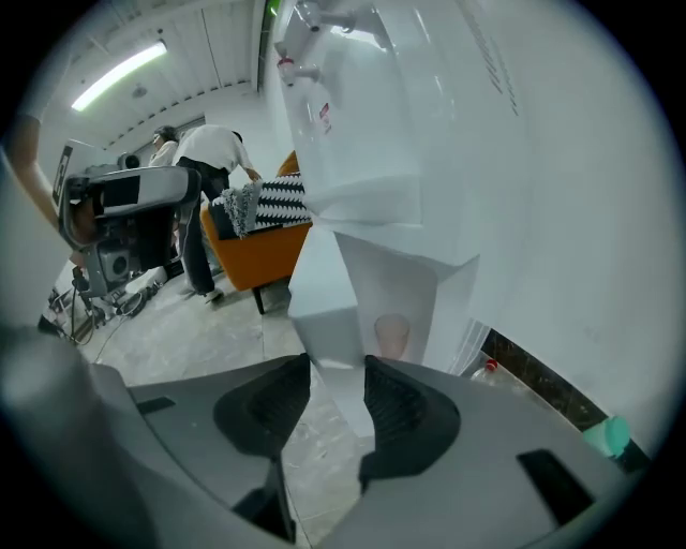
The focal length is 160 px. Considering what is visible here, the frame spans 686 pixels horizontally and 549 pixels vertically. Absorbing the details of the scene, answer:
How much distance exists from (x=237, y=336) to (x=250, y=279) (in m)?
0.268

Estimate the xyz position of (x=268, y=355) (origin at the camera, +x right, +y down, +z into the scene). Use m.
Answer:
(-0.268, 0.290, 0.532)

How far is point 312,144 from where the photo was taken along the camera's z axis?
22.9cm

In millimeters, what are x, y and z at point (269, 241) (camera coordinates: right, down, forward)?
(-293, -141, 620)

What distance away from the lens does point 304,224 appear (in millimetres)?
641

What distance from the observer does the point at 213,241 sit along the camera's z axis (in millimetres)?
539

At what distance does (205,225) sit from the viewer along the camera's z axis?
507 millimetres

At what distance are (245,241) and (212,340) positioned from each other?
1.652 ft

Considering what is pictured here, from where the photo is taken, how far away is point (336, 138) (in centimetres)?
18.0

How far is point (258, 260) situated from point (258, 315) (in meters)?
0.293

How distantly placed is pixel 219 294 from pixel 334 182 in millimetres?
1215

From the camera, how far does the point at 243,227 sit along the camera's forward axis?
0.519 m

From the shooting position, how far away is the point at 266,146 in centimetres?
205.8

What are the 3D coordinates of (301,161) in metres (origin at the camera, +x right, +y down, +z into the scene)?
(-0.074, -0.215, 0.260)

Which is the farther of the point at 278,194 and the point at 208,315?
the point at 208,315

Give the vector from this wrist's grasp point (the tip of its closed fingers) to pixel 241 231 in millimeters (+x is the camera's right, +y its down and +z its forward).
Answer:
(-353, -217, 413)

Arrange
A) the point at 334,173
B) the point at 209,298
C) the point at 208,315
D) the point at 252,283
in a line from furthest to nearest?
the point at 209,298 → the point at 208,315 → the point at 252,283 → the point at 334,173

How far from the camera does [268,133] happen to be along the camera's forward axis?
1965mm

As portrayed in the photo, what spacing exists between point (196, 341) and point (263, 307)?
16.07 inches

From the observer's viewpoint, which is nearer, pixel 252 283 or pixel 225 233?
pixel 225 233

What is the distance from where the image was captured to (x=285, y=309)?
756mm

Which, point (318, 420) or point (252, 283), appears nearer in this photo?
point (318, 420)

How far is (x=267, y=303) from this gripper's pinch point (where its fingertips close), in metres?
0.817

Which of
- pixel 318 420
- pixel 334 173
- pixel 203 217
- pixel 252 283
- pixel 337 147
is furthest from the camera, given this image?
pixel 252 283

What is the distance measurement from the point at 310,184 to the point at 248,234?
0.408 meters

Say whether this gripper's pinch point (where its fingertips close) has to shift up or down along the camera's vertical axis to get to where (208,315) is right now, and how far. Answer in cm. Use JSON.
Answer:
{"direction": "down", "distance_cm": 18.7}
